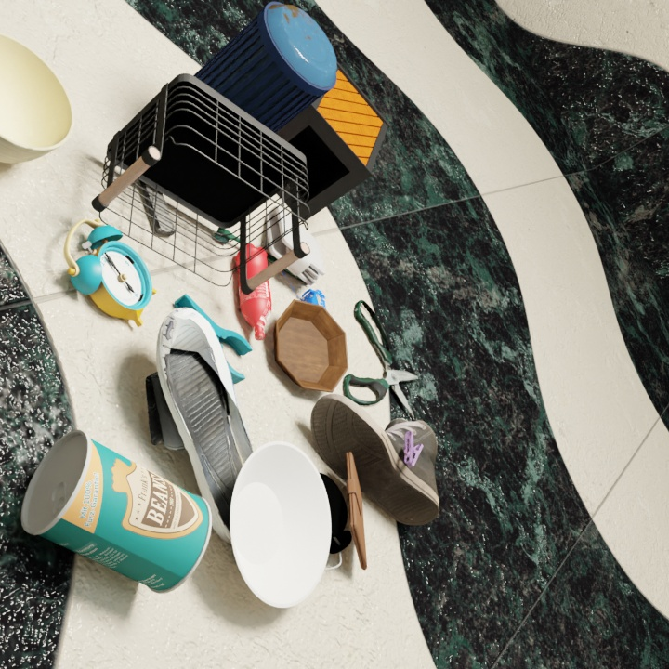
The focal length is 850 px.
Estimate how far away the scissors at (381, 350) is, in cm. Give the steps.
Opposite edges: (365, 301), (365, 406)
True size across the view ≈ 16.0 cm
Apparent size = 406 - 301 = 105 px
Depth = focal length * true size / apparent size = 850 * 16.0 / 105 = 129.5 cm
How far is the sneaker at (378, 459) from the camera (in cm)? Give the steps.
Opposite edges: (320, 397), (434, 519)
True size across the view ≈ 22.3 cm
Apparent size = sqrt((434 - 320)^2 + (519 - 397)^2) = 167 px
Depth = focal length * true size / apparent size = 850 * 22.3 / 167 = 113.5 cm
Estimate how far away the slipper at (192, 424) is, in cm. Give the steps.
Opposite edges: (168, 313), (229, 539)
True size across the view ≈ 25.8 cm
Apparent size = sqrt((229 - 168)^2 + (539 - 313)^2) = 234 px
Depth = focal length * true size / apparent size = 850 * 25.8 / 234 = 93.7 cm
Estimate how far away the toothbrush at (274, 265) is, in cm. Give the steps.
Opposite edges: (232, 273), (309, 244)
True size across the view ≈ 11.6 cm
Apparent size = sqrt((309 - 232)^2 + (273 - 244)^2) = 82 px
Depth = focal length * true size / apparent size = 850 * 11.6 / 82 = 120.2 cm
